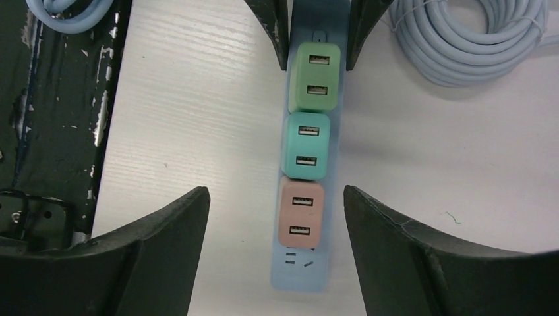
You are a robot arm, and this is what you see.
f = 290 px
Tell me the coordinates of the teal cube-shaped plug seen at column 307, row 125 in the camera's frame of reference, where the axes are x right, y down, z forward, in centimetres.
(1.7, -2.0, 16.8)
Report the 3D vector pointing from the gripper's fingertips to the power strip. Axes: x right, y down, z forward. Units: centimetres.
(3.3, -12.1, 5.6)
